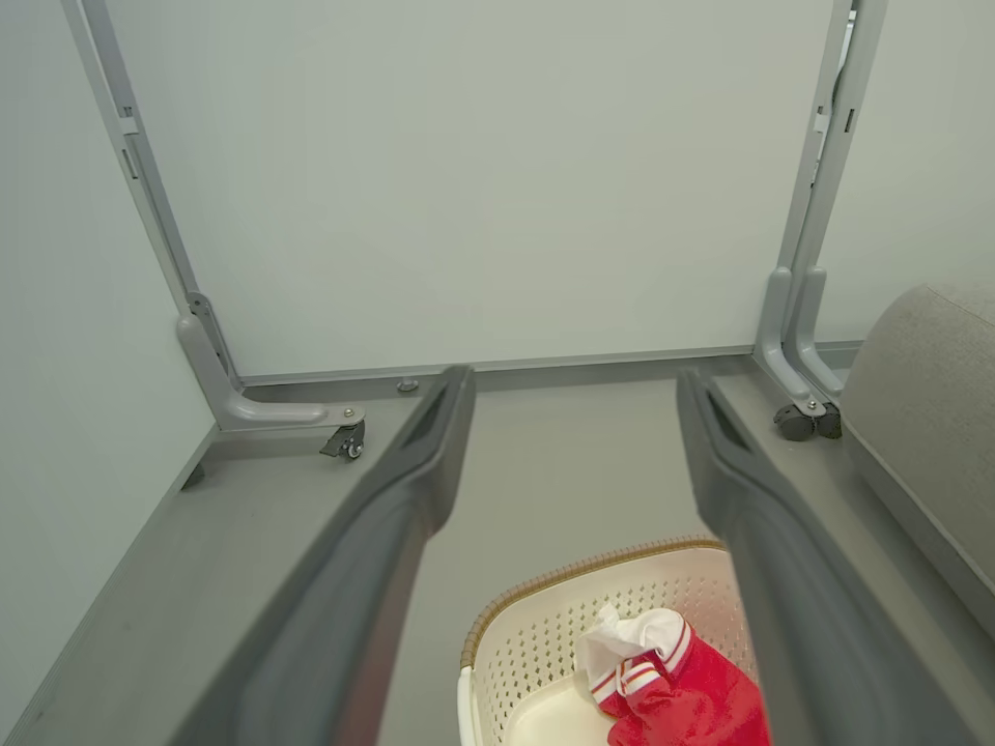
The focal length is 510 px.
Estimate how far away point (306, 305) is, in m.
0.808
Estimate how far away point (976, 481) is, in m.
0.506
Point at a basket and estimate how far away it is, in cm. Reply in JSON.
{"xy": [524, 700], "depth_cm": 48.9}
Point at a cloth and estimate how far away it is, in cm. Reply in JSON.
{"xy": [681, 700], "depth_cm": 42.1}
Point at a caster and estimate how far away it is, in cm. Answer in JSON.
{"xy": [796, 426], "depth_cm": 83.5}
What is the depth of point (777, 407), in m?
0.911
